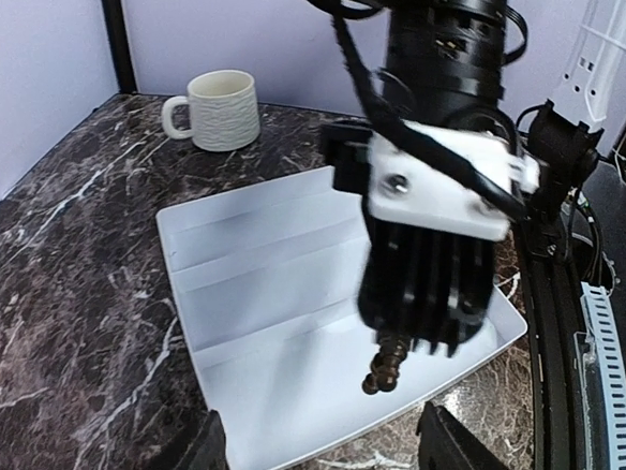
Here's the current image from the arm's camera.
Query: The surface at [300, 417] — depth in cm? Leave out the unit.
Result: 25.8
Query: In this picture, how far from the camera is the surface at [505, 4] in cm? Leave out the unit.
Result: 12.5
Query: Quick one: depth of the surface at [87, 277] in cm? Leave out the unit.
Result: 33.8
